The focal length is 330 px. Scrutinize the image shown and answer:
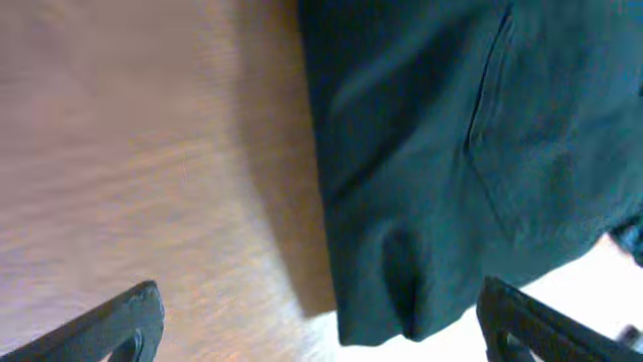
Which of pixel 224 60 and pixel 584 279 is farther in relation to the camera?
pixel 584 279

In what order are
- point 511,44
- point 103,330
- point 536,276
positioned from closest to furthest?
point 103,330 → point 511,44 → point 536,276

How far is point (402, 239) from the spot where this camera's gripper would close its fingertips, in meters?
0.08

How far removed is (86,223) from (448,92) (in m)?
0.18

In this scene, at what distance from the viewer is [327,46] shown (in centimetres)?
15.3

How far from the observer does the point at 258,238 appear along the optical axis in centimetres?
18.8

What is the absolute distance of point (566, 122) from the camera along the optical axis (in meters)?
0.19

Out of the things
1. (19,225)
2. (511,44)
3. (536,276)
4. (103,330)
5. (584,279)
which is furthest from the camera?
(584,279)

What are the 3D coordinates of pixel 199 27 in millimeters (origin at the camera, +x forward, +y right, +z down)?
(156, -59, -74)

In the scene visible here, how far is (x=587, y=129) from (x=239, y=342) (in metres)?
0.24

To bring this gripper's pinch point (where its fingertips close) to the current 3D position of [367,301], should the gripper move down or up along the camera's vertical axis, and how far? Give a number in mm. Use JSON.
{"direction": "down", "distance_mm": 33}

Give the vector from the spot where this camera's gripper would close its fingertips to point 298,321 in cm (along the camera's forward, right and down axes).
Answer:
(11.5, -1.4, 5.6)

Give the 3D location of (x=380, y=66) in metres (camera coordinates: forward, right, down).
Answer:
(0.149, 0.026, -0.053)

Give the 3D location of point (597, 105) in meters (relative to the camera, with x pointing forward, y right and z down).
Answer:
(0.194, 0.166, -0.046)

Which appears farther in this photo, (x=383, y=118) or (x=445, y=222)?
(x=445, y=222)

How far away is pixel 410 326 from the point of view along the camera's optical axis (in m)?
0.19

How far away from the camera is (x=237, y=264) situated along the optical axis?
18.4cm

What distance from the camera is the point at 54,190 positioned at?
0.14 m

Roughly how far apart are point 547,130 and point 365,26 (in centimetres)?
12.0

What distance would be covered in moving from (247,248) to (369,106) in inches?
4.06

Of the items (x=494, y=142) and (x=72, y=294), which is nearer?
(x=72, y=294)

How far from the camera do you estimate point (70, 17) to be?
0.13 m

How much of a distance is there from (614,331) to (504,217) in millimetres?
561

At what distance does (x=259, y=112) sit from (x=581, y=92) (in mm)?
185

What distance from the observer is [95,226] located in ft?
0.48

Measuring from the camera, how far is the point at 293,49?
0.18m

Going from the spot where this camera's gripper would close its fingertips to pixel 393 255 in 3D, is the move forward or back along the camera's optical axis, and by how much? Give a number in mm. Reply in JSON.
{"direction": "forward", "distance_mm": 77}
